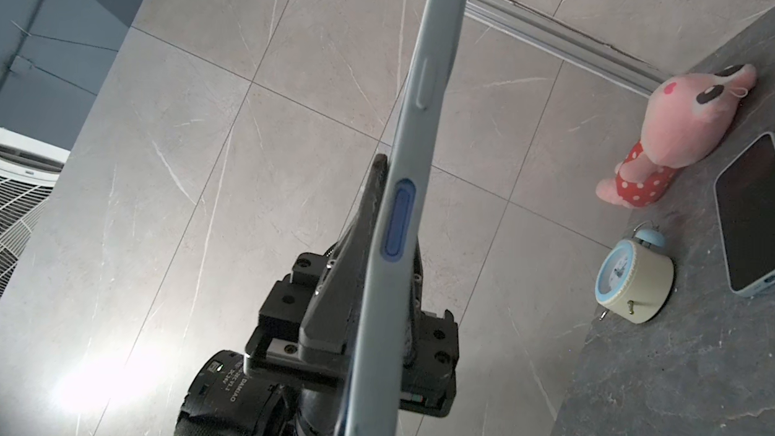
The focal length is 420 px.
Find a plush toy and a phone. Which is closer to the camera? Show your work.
Plush toy: pixel (694, 102), depth: about 46.0 cm
Phone: pixel (769, 239), depth: about 35.1 cm
Comparison: 35.1 < 46.0
Answer: phone
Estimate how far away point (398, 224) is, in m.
0.103
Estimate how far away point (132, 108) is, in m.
0.746
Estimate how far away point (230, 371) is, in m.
0.253
